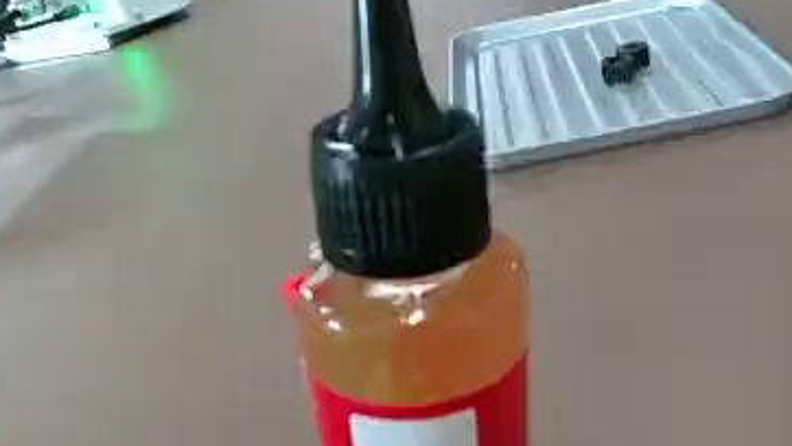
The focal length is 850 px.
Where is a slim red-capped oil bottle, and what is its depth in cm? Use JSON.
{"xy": [412, 302], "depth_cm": 10.5}
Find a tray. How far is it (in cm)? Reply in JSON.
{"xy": [523, 73], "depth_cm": 59.0}
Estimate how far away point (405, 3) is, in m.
0.099
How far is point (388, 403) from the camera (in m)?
0.107
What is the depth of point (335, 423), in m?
0.113
